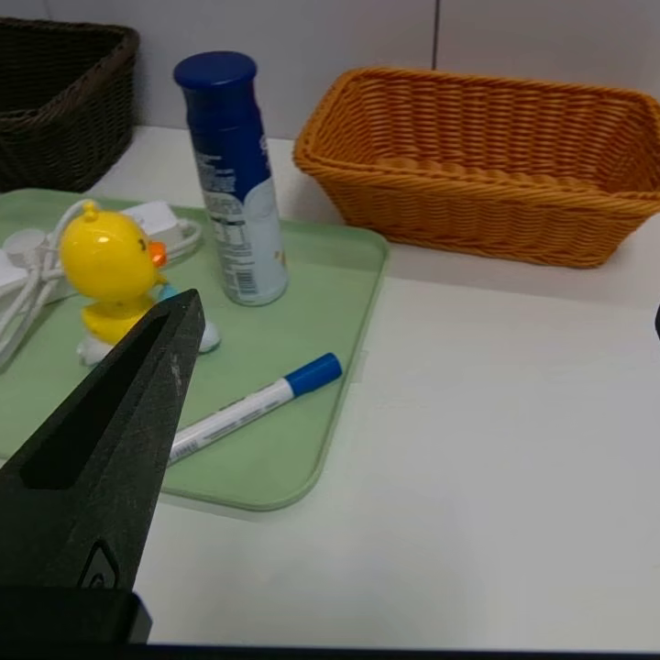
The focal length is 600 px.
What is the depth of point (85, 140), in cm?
55.4
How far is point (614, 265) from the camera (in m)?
0.494
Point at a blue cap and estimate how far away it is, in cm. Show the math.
Position in the image: (317, 372)
Edge pixels: (292, 387), (339, 362)
Size in pixels = √((339 - 292)² + (387 - 362)²) = 53 px
True size ≈ 3.5 cm
Distance from the camera = focal length × true size / size in pixels = 600 × 3.5 / 53 = 39.6 cm
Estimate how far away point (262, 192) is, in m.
0.396
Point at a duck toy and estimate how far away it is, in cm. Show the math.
Position in the image: (113, 262)
Edge pixels: (73, 286), (160, 269)
Size in pixels = √((160 - 73)² + (286 - 269)²) = 89 px
True size ≈ 4.9 cm
Distance from the camera = focal length × true size / size in pixels = 600 × 4.9 / 89 = 33.0 cm
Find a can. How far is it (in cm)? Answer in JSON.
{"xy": [214, 74], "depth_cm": 34.0}
